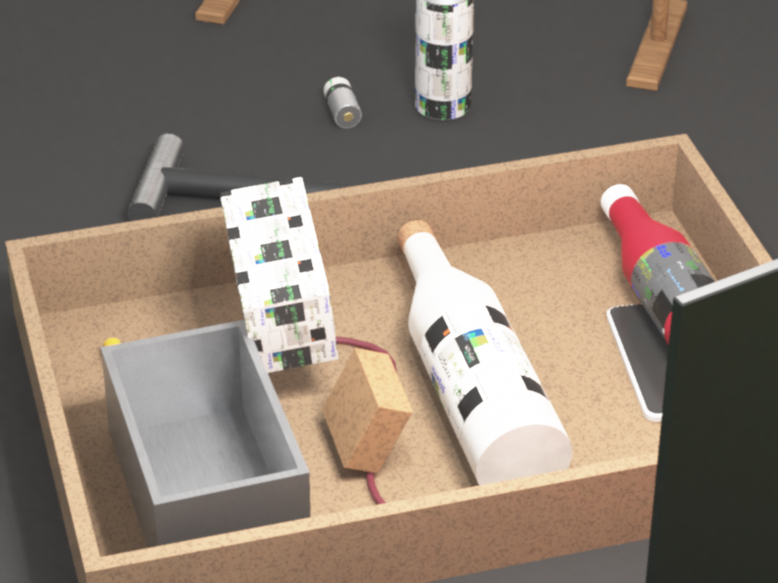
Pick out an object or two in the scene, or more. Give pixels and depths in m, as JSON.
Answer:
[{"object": "box", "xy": [280, 274], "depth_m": 1.763}, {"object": "bottle", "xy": [479, 368], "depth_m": 1.754}]

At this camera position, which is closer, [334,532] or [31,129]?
[334,532]

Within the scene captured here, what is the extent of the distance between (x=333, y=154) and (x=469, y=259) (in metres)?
0.207

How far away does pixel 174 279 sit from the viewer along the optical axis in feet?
6.370

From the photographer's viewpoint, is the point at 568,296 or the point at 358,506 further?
the point at 568,296

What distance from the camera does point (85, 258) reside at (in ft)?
6.246

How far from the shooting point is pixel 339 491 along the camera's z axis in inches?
69.01

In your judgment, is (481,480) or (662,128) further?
(662,128)

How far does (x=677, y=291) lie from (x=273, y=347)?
0.332 meters

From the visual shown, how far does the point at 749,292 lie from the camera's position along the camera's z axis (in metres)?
1.173

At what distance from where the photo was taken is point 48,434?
5.727ft

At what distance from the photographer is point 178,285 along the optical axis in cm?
194.6

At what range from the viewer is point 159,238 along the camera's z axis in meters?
1.912

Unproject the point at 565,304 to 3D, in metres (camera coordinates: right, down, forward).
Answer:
(0.150, 0.011, 1.937)

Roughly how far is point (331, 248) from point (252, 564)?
419 mm

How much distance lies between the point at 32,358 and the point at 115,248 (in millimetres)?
162

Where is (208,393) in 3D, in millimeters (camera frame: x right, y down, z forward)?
(-142, 80, 1806)

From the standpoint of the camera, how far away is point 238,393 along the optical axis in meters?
1.816
